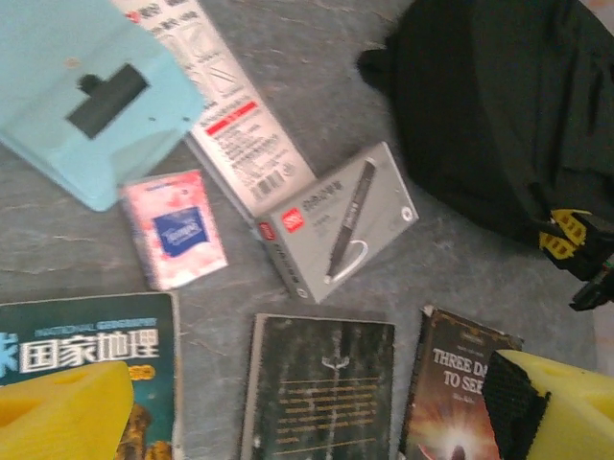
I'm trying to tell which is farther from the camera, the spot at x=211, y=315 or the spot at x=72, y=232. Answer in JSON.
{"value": "spot at x=211, y=315"}
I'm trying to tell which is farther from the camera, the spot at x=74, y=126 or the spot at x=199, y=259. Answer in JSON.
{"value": "spot at x=199, y=259"}
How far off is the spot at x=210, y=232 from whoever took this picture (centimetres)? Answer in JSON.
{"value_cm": 27.4}
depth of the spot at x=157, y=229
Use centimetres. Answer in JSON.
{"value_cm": 25.4}
